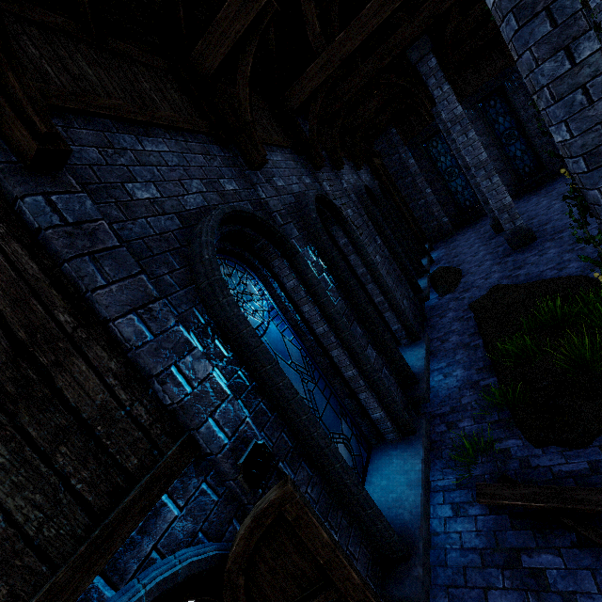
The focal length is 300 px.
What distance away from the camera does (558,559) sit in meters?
2.92

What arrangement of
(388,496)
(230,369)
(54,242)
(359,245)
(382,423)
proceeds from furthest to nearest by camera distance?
1. (359,245)
2. (382,423)
3. (388,496)
4. (230,369)
5. (54,242)

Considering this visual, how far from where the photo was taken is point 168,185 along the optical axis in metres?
3.15

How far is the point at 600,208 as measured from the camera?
3.27 meters

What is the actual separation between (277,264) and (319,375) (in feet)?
5.72

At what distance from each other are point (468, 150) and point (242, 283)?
31.6 ft

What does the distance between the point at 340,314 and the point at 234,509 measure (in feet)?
8.77

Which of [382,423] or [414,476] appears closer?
[414,476]

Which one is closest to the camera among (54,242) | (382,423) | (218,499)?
(54,242)

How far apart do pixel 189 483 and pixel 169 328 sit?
1.13m

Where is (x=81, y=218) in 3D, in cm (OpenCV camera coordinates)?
(-159, -60, 219)

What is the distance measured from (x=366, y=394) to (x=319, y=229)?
9.34 ft

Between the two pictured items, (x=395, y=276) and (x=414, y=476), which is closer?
(x=414, y=476)

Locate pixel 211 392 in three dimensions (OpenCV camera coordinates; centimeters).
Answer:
(-71, 73, 239)

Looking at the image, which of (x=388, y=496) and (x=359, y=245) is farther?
(x=359, y=245)

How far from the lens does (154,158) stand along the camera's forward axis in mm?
3164

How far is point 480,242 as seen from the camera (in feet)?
43.6

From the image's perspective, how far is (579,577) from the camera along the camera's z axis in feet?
8.98

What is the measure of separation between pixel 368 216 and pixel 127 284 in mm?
8559

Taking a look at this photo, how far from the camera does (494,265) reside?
10.1m

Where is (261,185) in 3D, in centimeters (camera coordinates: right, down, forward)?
(-60, -179, 466)

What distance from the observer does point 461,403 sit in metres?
5.45

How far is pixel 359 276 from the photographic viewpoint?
22.9ft
